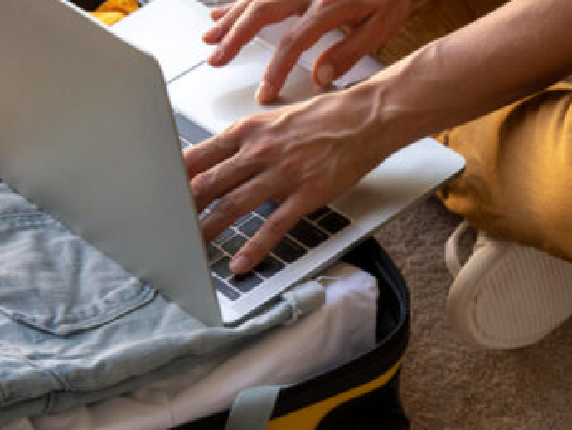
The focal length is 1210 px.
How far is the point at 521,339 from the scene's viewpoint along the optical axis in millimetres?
1231

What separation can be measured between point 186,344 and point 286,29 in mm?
403

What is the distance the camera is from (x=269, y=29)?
124cm

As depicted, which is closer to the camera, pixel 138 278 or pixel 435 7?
pixel 138 278

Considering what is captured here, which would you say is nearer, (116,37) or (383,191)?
(116,37)

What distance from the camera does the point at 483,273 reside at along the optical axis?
1156 millimetres

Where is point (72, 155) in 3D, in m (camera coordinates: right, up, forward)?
(-0.17, 0.05, 0.97)

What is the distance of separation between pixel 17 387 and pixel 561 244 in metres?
0.51

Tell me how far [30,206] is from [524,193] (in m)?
0.45

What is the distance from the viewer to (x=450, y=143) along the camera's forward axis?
3.96ft

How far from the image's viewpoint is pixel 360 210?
1070mm

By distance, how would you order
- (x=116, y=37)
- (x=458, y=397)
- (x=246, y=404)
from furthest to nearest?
1. (x=458, y=397)
2. (x=246, y=404)
3. (x=116, y=37)

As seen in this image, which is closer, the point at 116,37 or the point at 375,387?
the point at 116,37

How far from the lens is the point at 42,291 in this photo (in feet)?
3.33

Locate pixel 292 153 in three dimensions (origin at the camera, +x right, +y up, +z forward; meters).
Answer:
(0.01, 0.05, 1.01)

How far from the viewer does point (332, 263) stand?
1051 mm

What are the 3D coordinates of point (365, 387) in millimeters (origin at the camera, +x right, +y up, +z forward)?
(69, -150, 1047)

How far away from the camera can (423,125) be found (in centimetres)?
104

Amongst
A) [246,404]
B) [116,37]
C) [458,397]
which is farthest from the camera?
[458,397]

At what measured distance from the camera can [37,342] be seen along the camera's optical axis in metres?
0.98

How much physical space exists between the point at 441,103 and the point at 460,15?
27cm

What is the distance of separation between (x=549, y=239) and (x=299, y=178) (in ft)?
0.88

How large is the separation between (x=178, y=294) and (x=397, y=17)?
1.23 ft
